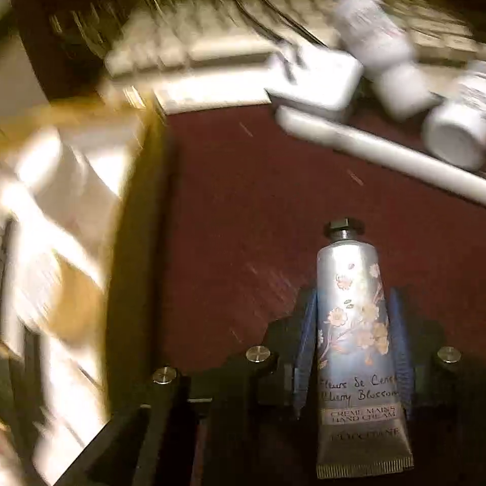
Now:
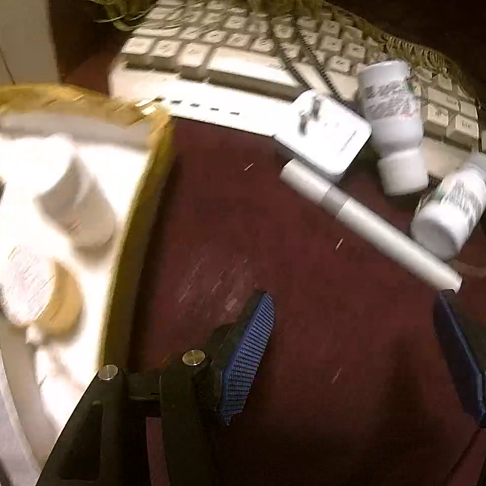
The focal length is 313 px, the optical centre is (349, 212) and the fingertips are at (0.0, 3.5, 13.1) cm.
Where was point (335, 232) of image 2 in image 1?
[352, 168]
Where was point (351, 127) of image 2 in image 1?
[336, 61]
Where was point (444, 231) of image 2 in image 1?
[464, 133]
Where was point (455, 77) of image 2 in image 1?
[435, 5]
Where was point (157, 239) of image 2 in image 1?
[166, 227]
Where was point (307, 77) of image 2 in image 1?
[285, 35]
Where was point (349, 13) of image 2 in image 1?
out of view
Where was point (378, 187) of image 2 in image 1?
[384, 116]
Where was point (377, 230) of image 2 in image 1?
[395, 152]
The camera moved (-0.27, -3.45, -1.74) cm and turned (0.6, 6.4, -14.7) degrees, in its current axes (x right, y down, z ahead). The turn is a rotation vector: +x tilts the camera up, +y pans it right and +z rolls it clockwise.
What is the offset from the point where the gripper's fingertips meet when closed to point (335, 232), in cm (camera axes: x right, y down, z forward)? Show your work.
Match in image 1: (352, 168)
Lens distortion: small
Corrected for the turn = (352, 168) rotated by (-0.6, -6.4, 14.7) degrees = (328, 169)
Shift in y = 169 - 232 = -63 px
Pixels from centre = 169 - 212 = -43 px
Depth = (focal length * move down - pixels from centre * move ahead) / shift = (313 * (-3.45) - (-43) * (-1.74)) / (-63) = (-1079.85 - 74.82) / (-63) = -1154.67 / (-63) = 18.3 cm
Right of the camera = (x - centre x) * depth / focal length = (335 - 349) * 18.3 / 313 = -0.8 cm
Down from the camera = (y - centre y) * depth / focal length = (232 - 212) * 18.3 / 313 = 1.2 cm
From the fingertips = (right, down, depth) - fingertips = (-0.8, 1.2, 18.3) - (0.0, 3.5, 13.1) = (-0.8, -2.3, 5.2) cm
If I closed now, would that point be between the fingertips? no
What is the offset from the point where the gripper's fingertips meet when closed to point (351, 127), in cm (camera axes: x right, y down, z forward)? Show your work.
Match in image 1: (336, 61)
Lens distortion: too large to triangulate
Estimated depth ≈ 18.3 cm
Right of the camera = (x - centre x) * depth / focal length = (351 - 349) * 18.3 / 313 = 0.1 cm
Down from the camera = (y - centre y) * depth / focal length = (127 - 212) * 18.3 / 313 = -5.0 cm
From the fingertips = (right, down, depth) - fingertips = (0.1, -5.0, 18.3) - (0.0, 3.5, 13.1) = (0.1, -8.5, 5.2) cm
If I closed now, would that point be between the fingertips? no
